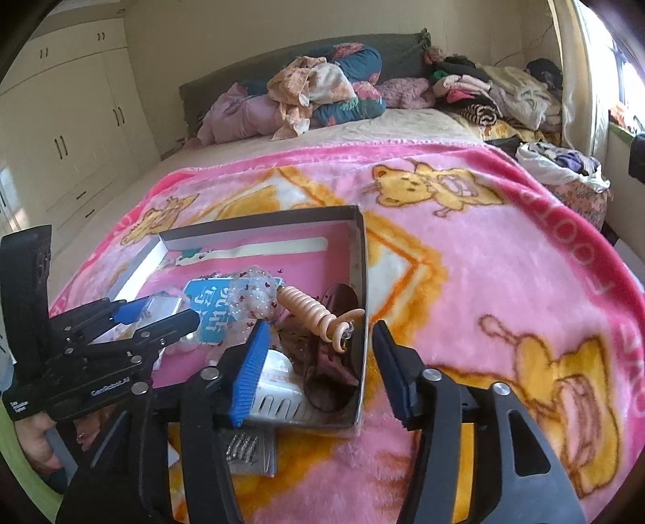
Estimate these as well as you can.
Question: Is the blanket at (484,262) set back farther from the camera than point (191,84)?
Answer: Nope

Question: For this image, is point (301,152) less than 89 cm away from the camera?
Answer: Yep

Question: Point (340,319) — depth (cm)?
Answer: The camera is 15.1 cm from point (340,319).

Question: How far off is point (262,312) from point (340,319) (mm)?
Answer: ~59 mm

